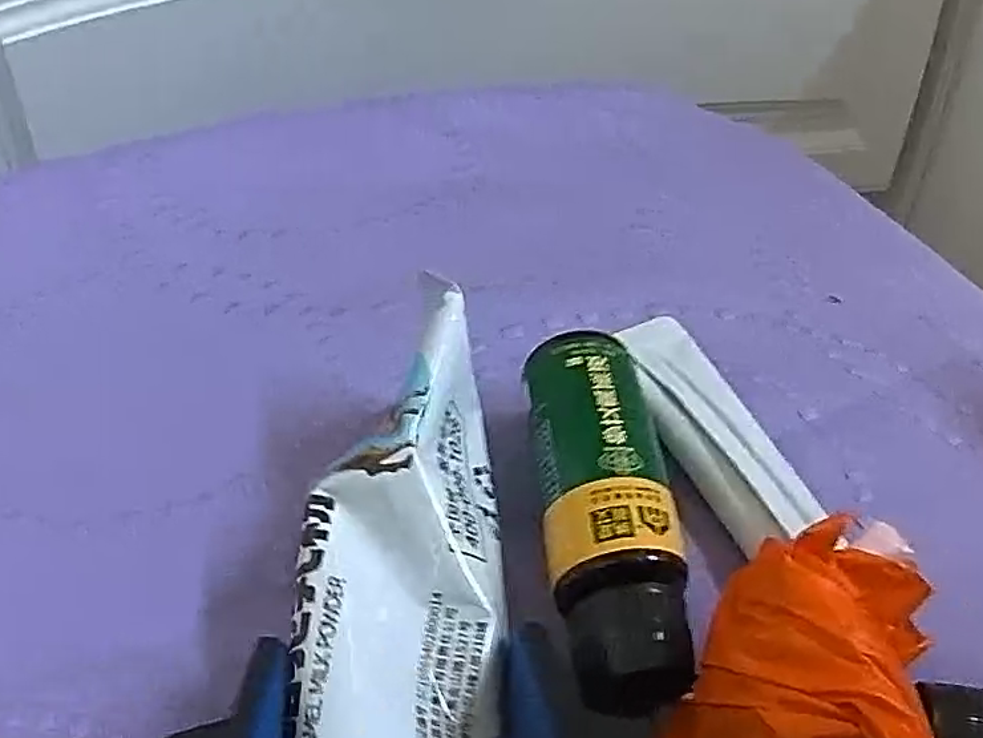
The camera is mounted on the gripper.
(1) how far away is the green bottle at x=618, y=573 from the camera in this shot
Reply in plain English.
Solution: About 12.4 centimeters.
